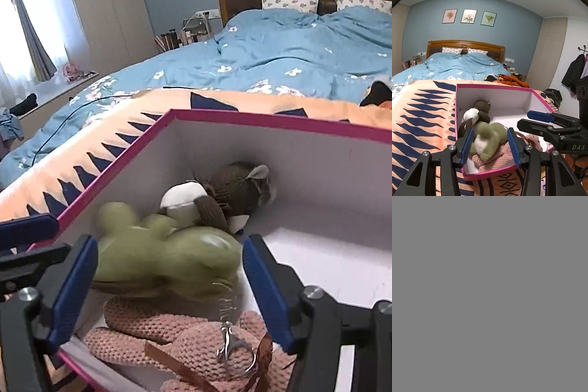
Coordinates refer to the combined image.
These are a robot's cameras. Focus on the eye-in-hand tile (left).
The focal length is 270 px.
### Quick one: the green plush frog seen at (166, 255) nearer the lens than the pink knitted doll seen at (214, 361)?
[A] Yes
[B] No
B

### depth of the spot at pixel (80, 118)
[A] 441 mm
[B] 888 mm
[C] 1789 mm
B

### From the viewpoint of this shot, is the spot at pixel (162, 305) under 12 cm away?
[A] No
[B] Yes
A

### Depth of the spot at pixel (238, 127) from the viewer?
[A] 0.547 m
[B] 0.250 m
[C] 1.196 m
B

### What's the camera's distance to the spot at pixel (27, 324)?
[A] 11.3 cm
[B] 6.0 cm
B

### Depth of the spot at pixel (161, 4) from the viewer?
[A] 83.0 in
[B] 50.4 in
A

